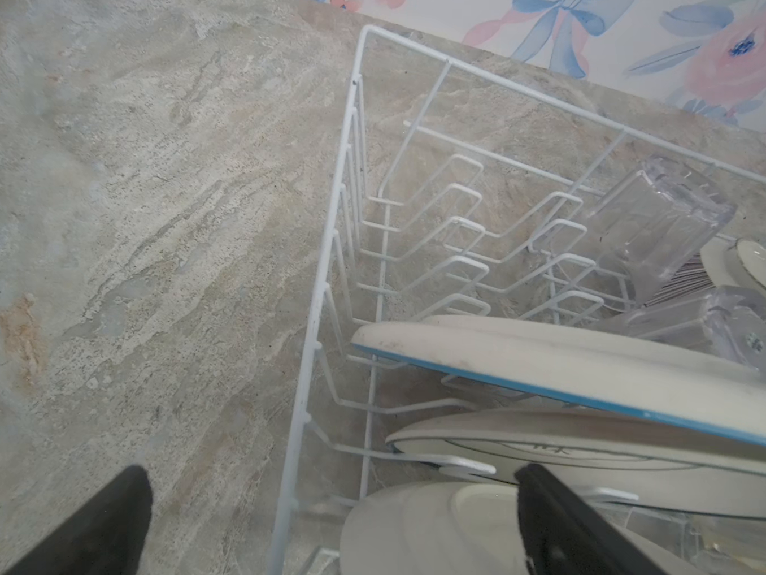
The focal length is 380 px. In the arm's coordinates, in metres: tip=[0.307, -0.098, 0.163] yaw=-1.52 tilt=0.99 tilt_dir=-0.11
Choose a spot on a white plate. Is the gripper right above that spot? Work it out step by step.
White plate: pixel (711, 405)
Where the gripper would land: (269, 491)
Gap right in the picture: about 0.097 m
Gap up in the picture: about 0.016 m
Picture right, in the arm's axes = (cos(yaw), sin(yaw)) = (cos(-1.52), sin(-1.52)) = (0.051, -0.999)
Picture up, in the arm's axes = (-sin(yaw), cos(yaw)) = (0.999, 0.051)
Move = gap right * picture right + gap up * picture up = 0.097 * (0.051, -0.999) + 0.016 * (0.999, 0.051) = (0.021, -0.096) m
Goal = tip + move = (0.307, -0.098) + (0.021, -0.096) = (0.328, -0.194) m
Length of the move = sqrt(0.021^2 + (-0.096)^2) = 0.098 m
Lined up (within 0.02 m)? 0.098 >= 0.02, so no
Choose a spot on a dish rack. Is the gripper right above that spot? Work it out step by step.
Dish rack: pixel (443, 219)
Where the gripper would land: (269, 491)
Gap right in the picture: about 0.143 m
Gap up in the picture: about 0.202 m
Picture right, in the arm's axes = (cos(yaw), sin(yaw)) = (cos(-1.52), sin(-1.52)) = (0.051, -0.999)
Picture up, in the arm's axes = (-sin(yaw), cos(yaw)) = (0.999, 0.051)
Move = gap right * picture right + gap up * picture up = 0.143 * (0.051, -0.999) + 0.202 * (0.999, 0.051) = (0.209, -0.133) m
Goal = tip + move = (0.307, -0.098) + (0.209, -0.133) = (0.516, -0.231) m
Length of the move = sqrt(0.209^2 + (-0.133)^2) = 0.248 m
Lined up (within 0.02 m)? 0.248 >= 0.02, so no
